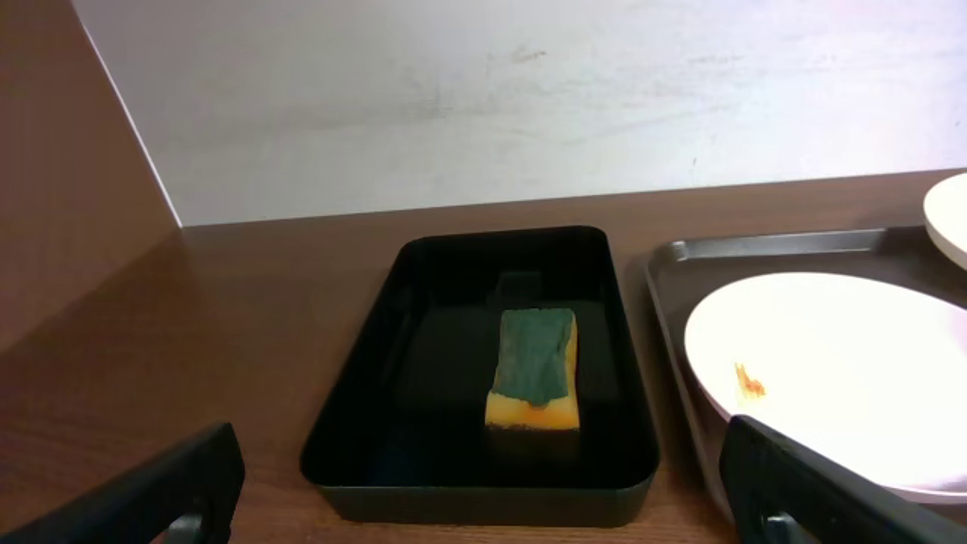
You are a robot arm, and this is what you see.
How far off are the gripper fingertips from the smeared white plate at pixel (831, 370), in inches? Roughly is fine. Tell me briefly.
12 inches.
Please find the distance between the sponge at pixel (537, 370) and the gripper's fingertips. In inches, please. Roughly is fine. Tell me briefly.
My estimate: 9 inches.
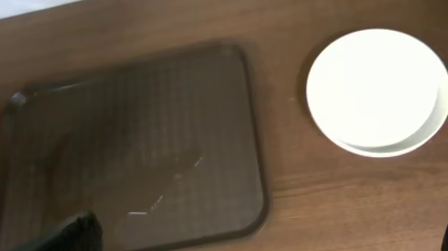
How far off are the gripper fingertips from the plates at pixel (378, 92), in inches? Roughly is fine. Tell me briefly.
17 inches.
